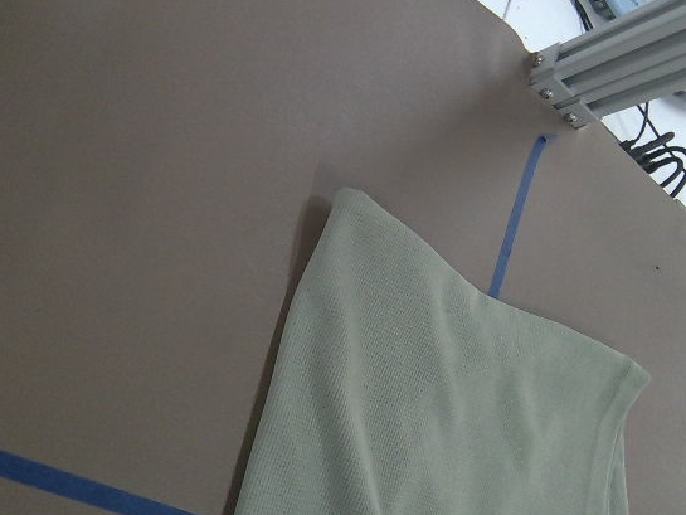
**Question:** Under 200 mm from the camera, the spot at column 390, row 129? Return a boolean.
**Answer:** false

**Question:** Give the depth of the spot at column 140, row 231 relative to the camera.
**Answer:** 288 mm

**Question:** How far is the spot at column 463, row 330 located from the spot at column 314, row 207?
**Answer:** 139 mm

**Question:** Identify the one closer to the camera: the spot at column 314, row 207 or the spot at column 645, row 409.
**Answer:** the spot at column 314, row 207

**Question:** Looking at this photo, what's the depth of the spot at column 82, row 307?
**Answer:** 268 mm

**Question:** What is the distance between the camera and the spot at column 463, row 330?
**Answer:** 402 mm

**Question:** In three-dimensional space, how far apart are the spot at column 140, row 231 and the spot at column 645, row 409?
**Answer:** 450 mm

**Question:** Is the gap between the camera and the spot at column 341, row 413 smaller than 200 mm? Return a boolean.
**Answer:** false

